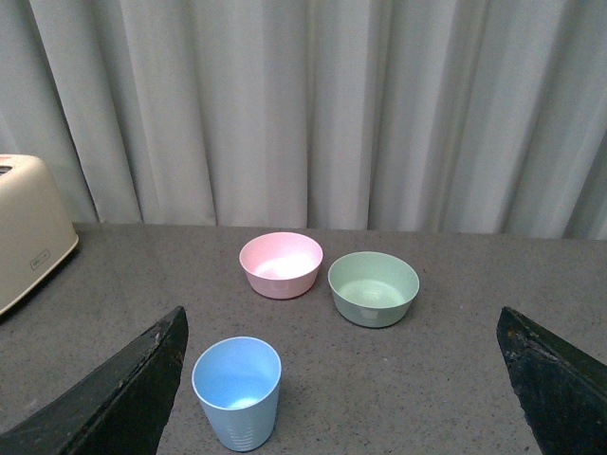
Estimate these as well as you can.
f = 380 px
The spot at (x=367, y=362) sits 434 mm from the camera.
The spot at (x=524, y=263) sits 605 mm from the camera.
The spot at (x=101, y=173) sits 649 mm from the camera.
